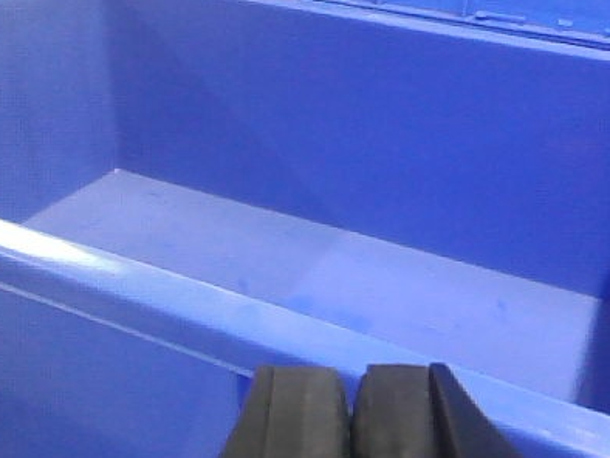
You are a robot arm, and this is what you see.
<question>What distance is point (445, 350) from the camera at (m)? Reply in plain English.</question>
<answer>The camera is separated from point (445, 350) by 0.473m.</answer>
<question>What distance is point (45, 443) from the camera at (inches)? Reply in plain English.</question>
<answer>From the lens, point (45, 443) is about 12.1in away.</answer>
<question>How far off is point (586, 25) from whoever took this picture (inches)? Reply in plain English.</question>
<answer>The z-distance from the camera to point (586, 25) is 20.4in.</answer>
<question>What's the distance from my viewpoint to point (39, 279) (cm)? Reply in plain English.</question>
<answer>From the viewpoint of this photo, point (39, 279) is 24.4cm away.</answer>
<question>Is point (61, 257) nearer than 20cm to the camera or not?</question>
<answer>No</answer>
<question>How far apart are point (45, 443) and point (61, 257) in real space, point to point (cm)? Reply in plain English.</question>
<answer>The Euclidean distance from point (45, 443) to point (61, 257) measures 10.1cm.</answer>
